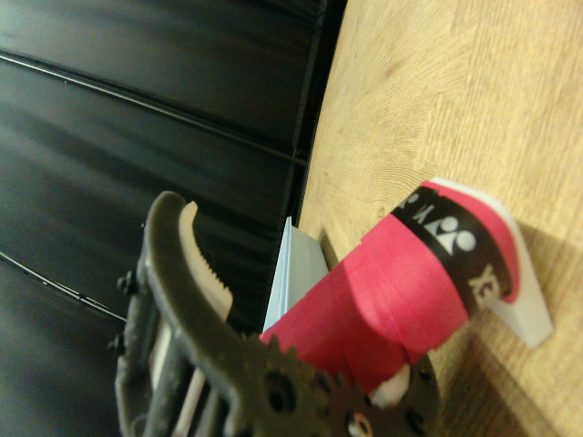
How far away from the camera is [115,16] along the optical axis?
707 millimetres

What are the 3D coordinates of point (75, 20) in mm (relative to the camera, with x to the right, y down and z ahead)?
(-534, -453, 708)

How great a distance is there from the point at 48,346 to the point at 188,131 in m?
0.659

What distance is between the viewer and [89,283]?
2.293ft

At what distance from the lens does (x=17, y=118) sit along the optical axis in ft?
2.370

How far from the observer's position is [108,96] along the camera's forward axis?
717 millimetres

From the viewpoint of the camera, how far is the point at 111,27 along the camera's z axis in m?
0.708

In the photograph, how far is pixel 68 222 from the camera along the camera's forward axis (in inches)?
27.80

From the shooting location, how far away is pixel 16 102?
0.720 meters

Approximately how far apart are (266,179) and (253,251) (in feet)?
0.653

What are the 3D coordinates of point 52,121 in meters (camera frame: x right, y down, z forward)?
(-0.598, -0.190, 0.718)

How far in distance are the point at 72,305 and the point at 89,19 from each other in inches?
29.06

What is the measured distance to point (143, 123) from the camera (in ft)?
2.365

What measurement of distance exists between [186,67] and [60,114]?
35.5 centimetres

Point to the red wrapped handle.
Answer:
(410,282)
